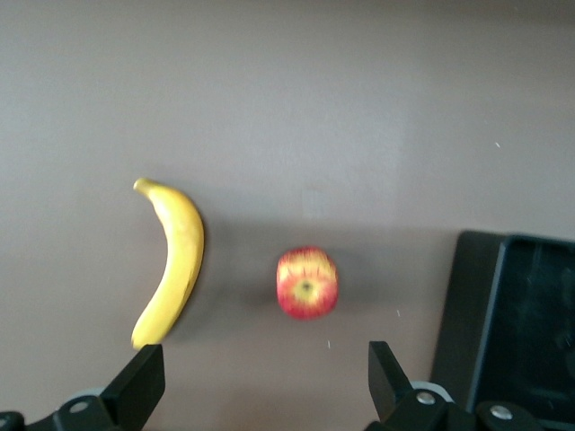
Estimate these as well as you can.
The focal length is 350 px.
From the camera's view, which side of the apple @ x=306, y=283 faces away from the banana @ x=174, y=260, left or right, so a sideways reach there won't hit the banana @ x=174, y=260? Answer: Right
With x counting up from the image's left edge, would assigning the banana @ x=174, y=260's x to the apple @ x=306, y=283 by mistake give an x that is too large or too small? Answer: Too small
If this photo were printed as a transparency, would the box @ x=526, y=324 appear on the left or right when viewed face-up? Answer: Right
